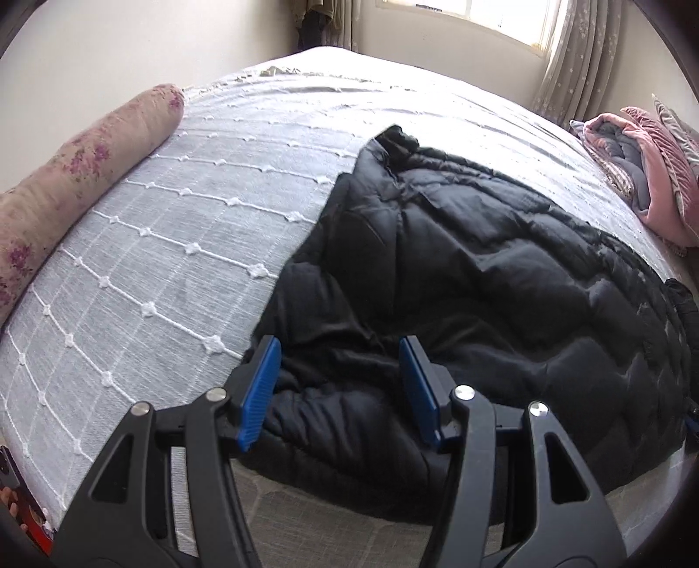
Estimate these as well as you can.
Input: How much farther than point (255, 377) is point (554, 291) from the camera? I need it in inches. Return JSON.
Output: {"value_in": 1.8}
Input: How much farther than point (419, 401) is point (535, 352) from the camera? I need it in inches. Return JSON.
Output: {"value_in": 1.6}
Input: Range to the black quilted puffer jacket @ (503, 271)? I need it in inches. Return JSON.
Output: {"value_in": 5.4}
Input: Please report the distance between the lens and point (520, 194). I need it in inches. Return JSON.
Output: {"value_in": 7.7}
